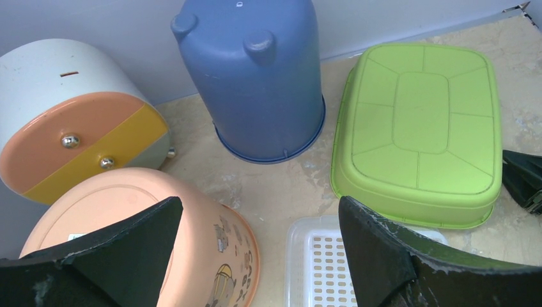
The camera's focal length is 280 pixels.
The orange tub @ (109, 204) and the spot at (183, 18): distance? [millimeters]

246

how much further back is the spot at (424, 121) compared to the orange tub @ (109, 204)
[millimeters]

174

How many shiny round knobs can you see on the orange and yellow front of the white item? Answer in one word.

Two

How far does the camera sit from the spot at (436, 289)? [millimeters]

62

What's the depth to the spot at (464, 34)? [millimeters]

629

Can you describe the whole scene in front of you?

Several plastic household items sit on a mottled beige surface against a pale wall. There is an upside-down blue tub at the back, a green rounded rectangular item on the right, and a peach-coloured tub with printed pictures at the lower left. A white item with an orange and yellow front and shiny knobs is at the upper left, and a white perforated item lies near your dark gripper fingers.

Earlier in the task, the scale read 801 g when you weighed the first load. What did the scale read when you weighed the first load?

801 g

